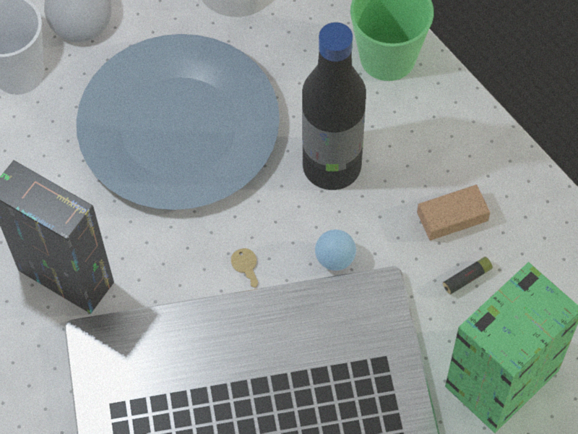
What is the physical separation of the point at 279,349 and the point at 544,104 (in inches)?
48.70

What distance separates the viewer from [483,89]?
1.573 m

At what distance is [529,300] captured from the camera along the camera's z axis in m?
1.305

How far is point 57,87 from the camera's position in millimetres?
1579

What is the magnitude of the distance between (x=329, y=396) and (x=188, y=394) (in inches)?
5.13

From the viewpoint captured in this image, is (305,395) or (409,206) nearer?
(305,395)

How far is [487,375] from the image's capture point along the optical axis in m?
1.320

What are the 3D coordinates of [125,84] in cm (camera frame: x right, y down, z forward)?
(-16.9, -13.6, 156.8)

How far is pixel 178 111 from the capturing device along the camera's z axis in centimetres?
156.0

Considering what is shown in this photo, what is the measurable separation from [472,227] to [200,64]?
1.083 ft

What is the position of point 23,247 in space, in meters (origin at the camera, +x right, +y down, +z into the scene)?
(-0.246, 0.028, 1.410)

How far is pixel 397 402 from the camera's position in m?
1.407

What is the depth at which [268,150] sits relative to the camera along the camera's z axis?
1.521 meters

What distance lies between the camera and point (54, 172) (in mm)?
1534

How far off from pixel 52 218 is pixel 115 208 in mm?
192

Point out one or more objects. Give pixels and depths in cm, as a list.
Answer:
- ball (335, 249): 144.9 cm
- cup (390, 29): 159.3 cm

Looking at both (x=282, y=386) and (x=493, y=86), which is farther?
(x=493, y=86)
